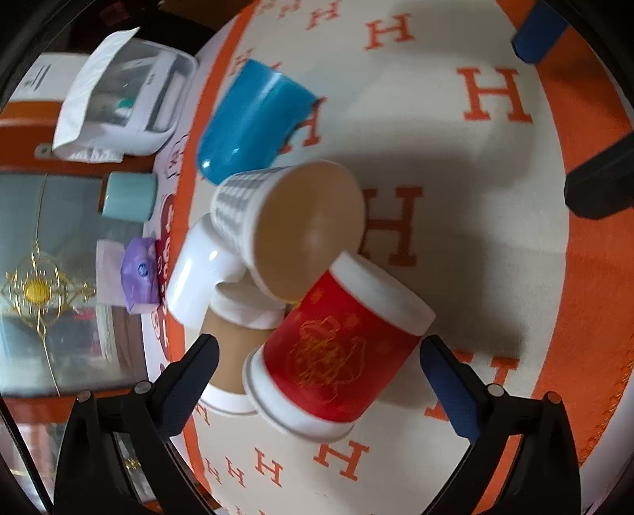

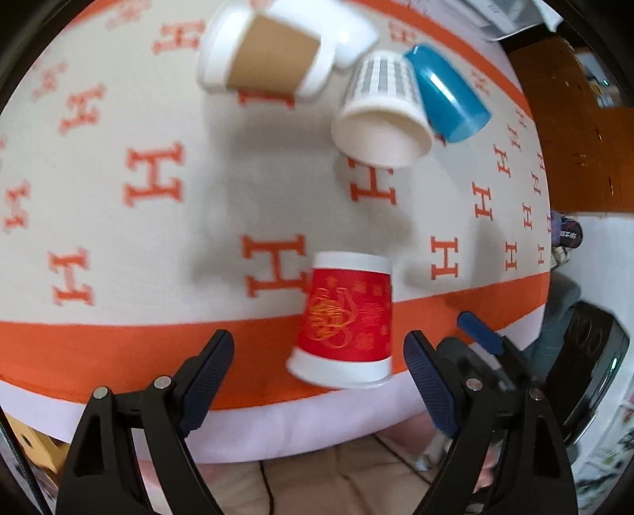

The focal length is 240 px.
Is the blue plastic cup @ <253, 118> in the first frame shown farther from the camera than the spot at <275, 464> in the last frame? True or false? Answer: False
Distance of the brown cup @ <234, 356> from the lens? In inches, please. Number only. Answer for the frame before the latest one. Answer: 5.8
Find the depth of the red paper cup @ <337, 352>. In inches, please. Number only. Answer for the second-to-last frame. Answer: 3.5
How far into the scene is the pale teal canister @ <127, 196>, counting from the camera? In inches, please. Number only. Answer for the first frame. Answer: 15.1
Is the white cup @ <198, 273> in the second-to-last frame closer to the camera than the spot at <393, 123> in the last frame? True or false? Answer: False
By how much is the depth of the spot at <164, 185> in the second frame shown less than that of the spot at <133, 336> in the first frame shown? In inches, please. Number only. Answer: 16.0
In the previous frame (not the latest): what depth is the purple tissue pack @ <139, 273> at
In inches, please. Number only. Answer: 14.5
